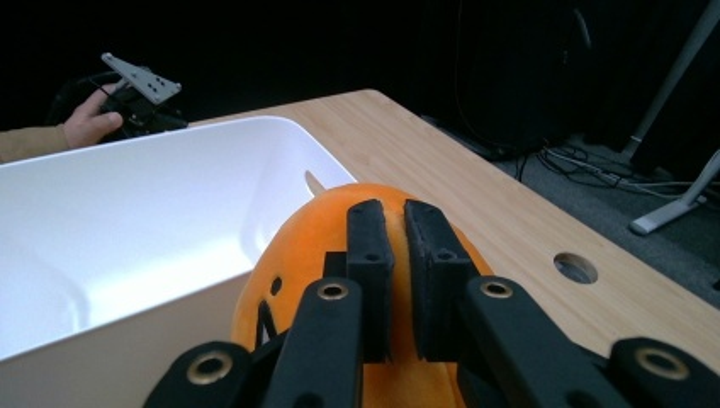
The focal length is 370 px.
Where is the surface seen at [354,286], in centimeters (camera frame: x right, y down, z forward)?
(-0.1, 1.6, 7.0)

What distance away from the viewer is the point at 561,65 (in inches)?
61.96

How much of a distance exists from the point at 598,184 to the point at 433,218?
6.604 feet

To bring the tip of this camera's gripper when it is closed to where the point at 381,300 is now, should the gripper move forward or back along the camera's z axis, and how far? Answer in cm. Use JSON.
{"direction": "back", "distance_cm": 3.5}

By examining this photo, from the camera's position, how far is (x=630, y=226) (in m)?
1.511

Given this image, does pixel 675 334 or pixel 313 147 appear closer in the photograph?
pixel 313 147

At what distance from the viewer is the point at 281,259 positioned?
132 millimetres

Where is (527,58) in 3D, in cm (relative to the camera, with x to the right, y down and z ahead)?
(69.2, -59.7, 151.3)

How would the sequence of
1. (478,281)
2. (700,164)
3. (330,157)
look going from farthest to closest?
(700,164) > (330,157) > (478,281)

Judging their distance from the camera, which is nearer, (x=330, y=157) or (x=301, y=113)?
(x=330, y=157)

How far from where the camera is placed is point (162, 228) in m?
0.364

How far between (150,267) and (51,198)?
0.111 m

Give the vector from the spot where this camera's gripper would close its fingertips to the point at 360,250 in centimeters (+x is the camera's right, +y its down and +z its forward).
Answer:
(-0.9, 0.4, -3.1)

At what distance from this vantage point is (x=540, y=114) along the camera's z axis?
171.2 cm

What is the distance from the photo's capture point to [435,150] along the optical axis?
0.629 meters

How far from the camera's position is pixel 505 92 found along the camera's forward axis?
1630mm

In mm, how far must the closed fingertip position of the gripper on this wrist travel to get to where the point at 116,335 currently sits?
167

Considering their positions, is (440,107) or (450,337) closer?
(450,337)

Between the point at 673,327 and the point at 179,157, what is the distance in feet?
1.713

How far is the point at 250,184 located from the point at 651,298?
0.460 metres

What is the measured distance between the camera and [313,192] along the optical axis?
365mm

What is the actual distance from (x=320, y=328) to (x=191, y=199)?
34.6 cm

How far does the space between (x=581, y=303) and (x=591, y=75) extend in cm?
181.2

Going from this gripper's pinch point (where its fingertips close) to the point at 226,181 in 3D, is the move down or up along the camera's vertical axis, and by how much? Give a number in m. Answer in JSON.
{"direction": "up", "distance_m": 0.030}

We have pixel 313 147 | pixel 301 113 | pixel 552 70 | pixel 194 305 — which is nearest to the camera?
pixel 194 305

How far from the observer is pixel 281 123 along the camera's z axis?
1.170ft

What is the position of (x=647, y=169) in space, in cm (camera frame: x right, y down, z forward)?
(145.2, -17.3, 184.3)
